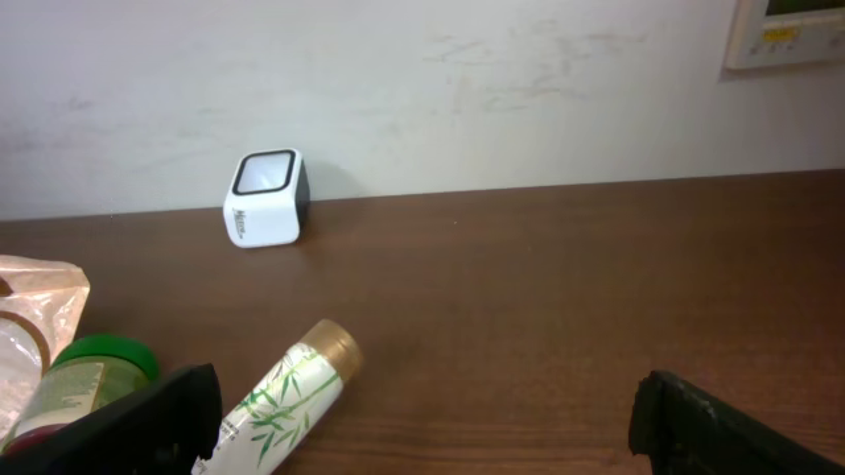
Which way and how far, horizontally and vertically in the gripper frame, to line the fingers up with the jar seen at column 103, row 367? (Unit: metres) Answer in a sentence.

The sideways and vertical offset from the gripper's axis to the jar seen at column 103, row 367 is 0.209 m left and 0.124 m down.

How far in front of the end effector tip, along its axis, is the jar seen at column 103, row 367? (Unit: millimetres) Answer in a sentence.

The forward distance from the fingertips along the tool axis to the jar seen at column 103, row 367 is 145 mm.

